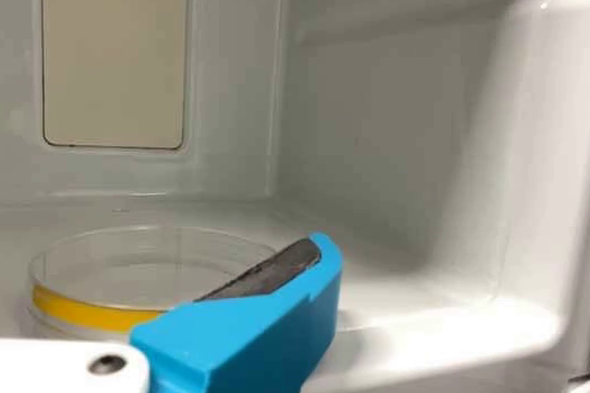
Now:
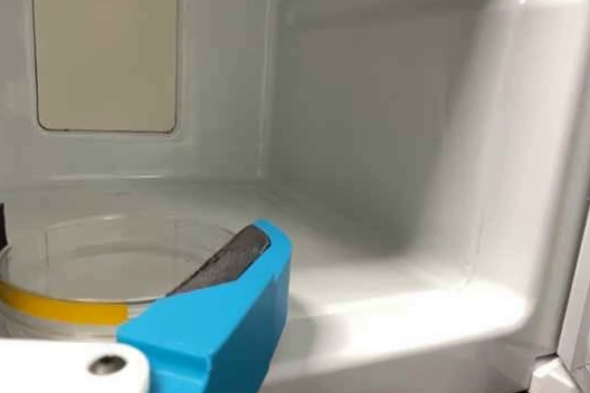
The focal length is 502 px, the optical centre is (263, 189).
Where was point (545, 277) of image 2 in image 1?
[580, 292]
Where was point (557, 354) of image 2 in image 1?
out of view
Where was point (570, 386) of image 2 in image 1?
out of view
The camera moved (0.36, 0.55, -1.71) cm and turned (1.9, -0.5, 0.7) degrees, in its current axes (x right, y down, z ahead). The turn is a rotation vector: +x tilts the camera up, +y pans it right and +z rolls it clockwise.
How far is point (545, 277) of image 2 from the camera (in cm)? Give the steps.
In image 1: (580, 292)
Lens distortion: small
Without the rotation = (580, 292) rotated by (-1.9, 0.5, -0.7) degrees = (590, 306)
Shift in x = 590 - 545 = 45 px
Pixels from centre = 590 - 263 = 327 px
Depth = (focal length · move right - pixels from centre · move ahead) / shift = (502 · 0.36 - 327 · (-1.71)) / 45 = (180.72 - (-559.17)) / 45 = 739.89 / 45 = 16.4 cm
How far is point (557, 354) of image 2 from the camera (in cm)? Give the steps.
In image 1: out of view, so can't triangulate
Estimated depth ≈ 16.8 cm
